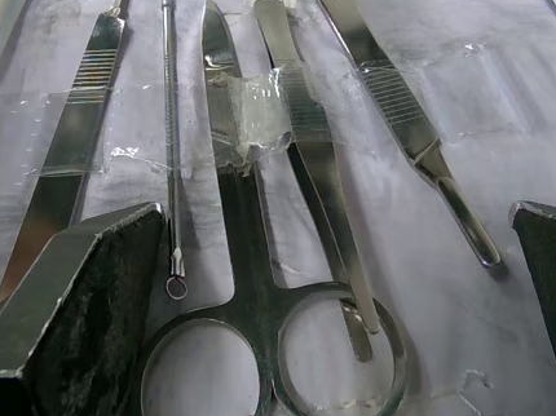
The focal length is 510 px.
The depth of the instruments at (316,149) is 113 millimeters.
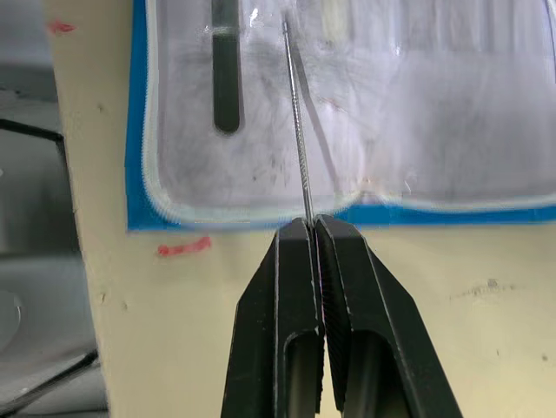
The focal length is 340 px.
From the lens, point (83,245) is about 125 millimeters away.
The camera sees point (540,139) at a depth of 141 millimeters.
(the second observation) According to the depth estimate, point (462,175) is 137 millimeters from the camera.
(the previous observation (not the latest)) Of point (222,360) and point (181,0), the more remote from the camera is point (181,0).
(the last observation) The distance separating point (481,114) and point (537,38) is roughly 42 millimeters.
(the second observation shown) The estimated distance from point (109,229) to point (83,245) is 11 millimeters.
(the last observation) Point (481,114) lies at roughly 139 millimeters from the camera.
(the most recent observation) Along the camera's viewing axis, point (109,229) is 126 millimeters out.
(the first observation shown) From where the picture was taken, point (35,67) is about 131 millimeters away.
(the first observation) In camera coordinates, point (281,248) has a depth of 101 millimeters.
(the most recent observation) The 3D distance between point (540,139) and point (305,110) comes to 100 millimeters.
